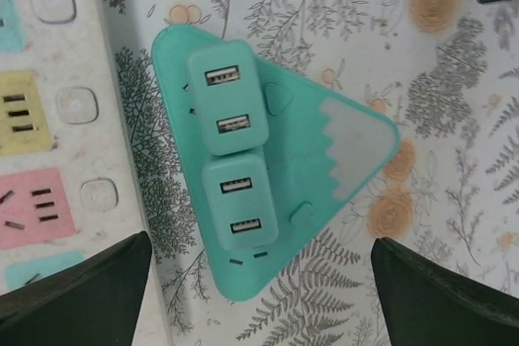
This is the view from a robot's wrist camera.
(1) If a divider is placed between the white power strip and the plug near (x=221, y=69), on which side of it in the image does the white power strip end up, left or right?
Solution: left
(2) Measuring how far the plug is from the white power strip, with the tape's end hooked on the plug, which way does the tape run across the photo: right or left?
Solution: left
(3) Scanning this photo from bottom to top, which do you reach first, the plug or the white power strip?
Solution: the white power strip
